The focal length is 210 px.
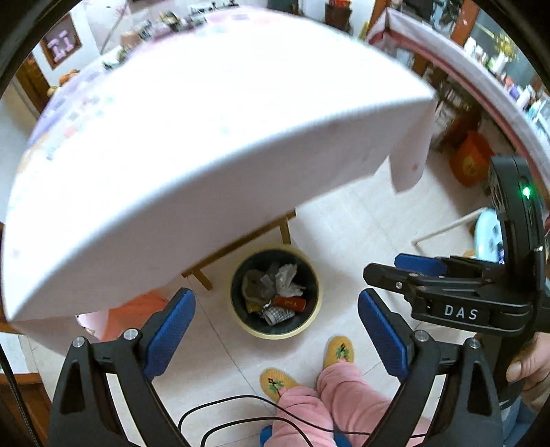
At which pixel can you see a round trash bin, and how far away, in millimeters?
(308, 318), 465 millimeters

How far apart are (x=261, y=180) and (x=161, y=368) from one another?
157 millimetres

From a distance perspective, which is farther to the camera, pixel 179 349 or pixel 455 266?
pixel 179 349

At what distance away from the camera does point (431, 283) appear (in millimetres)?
108

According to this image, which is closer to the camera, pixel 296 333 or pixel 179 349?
pixel 296 333

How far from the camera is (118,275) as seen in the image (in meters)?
0.171

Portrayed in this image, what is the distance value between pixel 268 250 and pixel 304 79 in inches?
16.55

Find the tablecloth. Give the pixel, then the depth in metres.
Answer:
(193, 162), 0.130 metres

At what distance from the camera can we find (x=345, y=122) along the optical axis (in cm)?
16.4

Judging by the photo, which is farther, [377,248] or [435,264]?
[377,248]

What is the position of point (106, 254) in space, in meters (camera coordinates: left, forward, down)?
(0.139, 0.134, 0.018)

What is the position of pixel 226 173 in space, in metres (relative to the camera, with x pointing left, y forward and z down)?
(0.034, 0.146, -0.043)

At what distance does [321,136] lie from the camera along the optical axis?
16.6 centimetres

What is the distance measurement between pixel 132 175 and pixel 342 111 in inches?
6.94

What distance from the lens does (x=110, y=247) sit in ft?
0.428

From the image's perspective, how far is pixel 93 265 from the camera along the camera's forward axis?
0.431 feet

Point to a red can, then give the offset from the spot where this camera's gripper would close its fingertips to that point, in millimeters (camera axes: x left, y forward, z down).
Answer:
[289, 303], offset (-43, 452, 164)

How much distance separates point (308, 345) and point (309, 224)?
447 millimetres

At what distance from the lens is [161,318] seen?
8.0 centimetres

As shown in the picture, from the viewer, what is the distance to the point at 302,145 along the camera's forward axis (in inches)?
6.47
